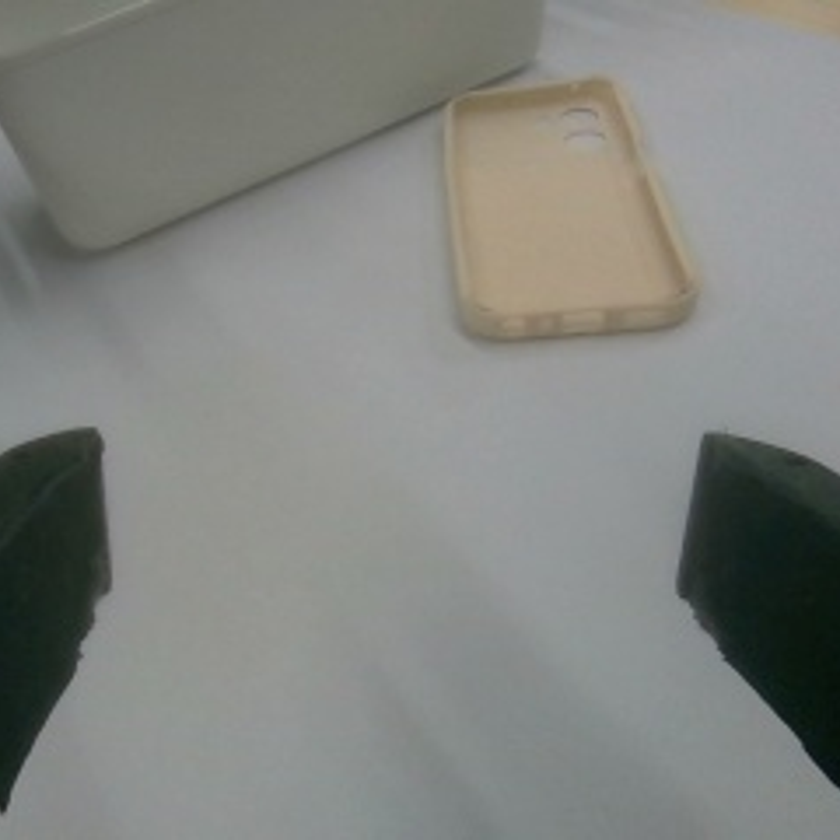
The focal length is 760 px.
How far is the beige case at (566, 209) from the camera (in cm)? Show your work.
Actual size ≈ 8.1 cm
Edges: (454, 221), (663, 199)
Apparent size = √((663 - 454)² + (221 - 199)²) = 210 px
Depth = focal length × actual size / apparent size = 760 × 8.1 / 210 = 29.3 cm
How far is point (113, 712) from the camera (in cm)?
20.2
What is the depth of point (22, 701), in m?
0.073
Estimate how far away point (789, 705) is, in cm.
8.0
